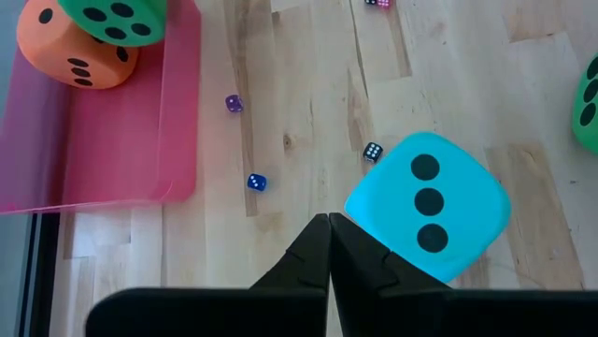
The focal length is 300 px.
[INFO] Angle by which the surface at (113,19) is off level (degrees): 80 degrees
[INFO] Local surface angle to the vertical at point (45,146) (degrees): 13 degrees
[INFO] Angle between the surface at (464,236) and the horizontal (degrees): 2 degrees
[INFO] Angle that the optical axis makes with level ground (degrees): 71 degrees
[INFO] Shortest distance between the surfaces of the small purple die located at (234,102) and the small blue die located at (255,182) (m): 0.07 m
